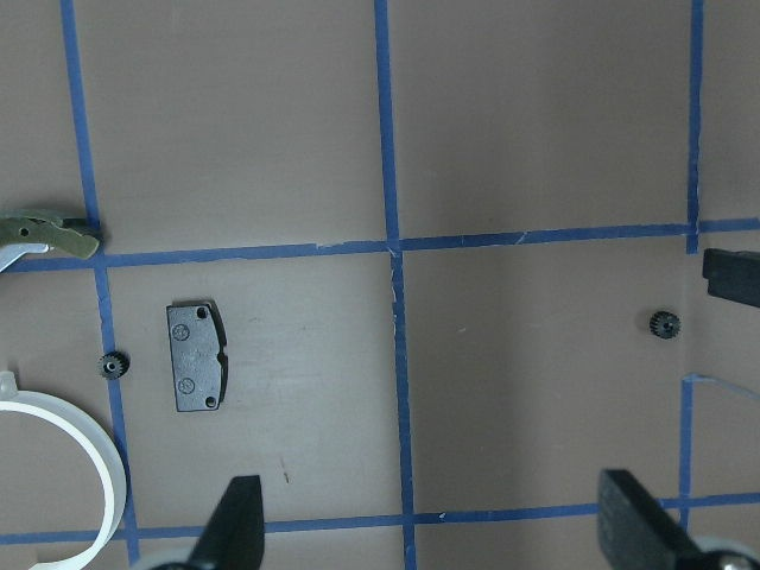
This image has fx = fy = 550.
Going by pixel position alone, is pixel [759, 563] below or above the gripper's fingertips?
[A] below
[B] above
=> A
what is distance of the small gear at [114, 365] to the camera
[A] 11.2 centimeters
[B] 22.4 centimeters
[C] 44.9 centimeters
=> C
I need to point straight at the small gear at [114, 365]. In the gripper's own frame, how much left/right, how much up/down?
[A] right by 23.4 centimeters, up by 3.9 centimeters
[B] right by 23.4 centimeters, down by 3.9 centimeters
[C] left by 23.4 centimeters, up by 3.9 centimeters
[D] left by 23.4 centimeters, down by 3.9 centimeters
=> D
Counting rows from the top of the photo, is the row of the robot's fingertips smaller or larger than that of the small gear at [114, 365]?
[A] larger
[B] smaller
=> A
